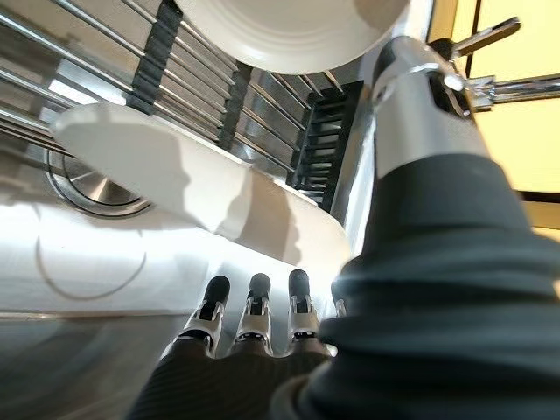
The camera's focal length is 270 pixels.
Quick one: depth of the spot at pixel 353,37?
About 0.225 meters
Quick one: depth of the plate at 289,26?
About 0.238 meters
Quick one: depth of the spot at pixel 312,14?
About 0.228 meters
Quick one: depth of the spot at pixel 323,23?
About 0.230 meters
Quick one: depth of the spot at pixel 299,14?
About 0.231 meters
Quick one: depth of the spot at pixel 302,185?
About 0.356 meters
